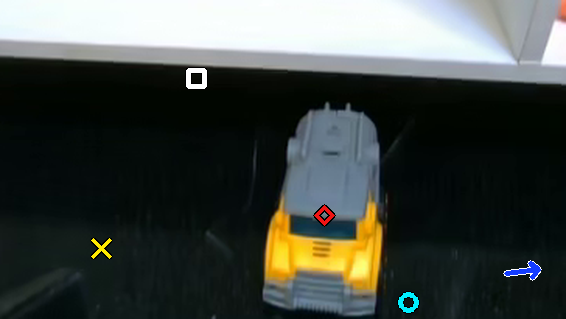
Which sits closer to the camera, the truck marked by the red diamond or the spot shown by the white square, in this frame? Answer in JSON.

{"answer": "truck marked by the red diamond"}

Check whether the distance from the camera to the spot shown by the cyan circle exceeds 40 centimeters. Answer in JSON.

{"answer": false}

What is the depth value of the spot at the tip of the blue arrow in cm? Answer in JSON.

{"answer_cm": 28.5}

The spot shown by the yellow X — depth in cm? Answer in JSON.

{"answer_cm": 30.9}

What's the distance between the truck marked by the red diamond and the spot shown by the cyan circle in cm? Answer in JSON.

{"answer_cm": 8.0}

